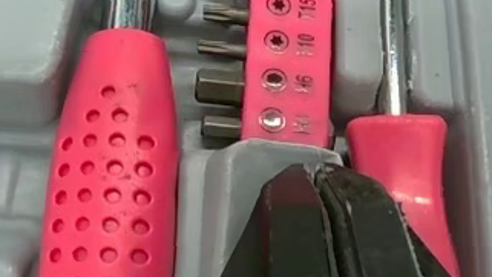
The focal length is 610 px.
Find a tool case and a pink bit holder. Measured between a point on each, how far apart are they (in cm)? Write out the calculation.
Tool case: pixel (17, 48), depth ≈ 10.5 cm
Pink bit holder: pixel (291, 32), depth ≈ 11.5 cm
Gap across the image ≈ 4.9 cm
Depth gap = 11.5 − 10.5 = 1.0 cm
Straight-line distance = √(gap across the image² + depth gap²) = √(4.9² + 1.0²) = 5.0 cm
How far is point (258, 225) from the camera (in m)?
0.082
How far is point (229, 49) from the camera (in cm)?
11.5
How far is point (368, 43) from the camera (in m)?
0.118
